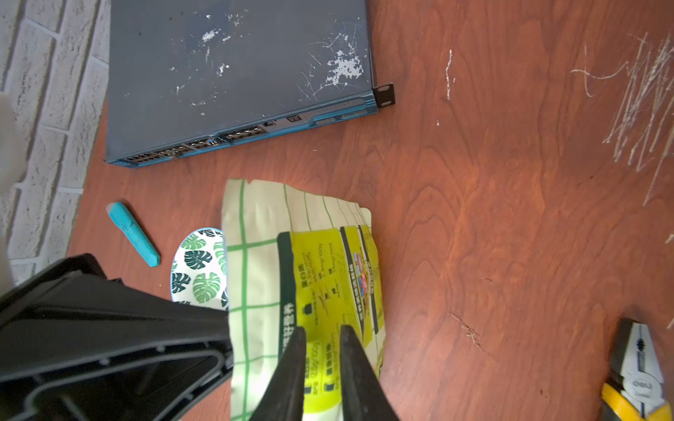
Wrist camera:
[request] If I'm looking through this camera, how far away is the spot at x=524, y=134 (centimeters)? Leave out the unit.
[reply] 23.4
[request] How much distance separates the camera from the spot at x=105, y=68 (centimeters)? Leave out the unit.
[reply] 51.9
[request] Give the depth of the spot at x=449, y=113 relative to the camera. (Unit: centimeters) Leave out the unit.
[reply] 25.9
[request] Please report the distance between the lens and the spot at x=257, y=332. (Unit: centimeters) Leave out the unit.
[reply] 9.3
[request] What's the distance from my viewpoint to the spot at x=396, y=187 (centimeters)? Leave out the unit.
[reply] 27.2
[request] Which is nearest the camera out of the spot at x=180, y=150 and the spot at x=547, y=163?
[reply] spot at x=547, y=163
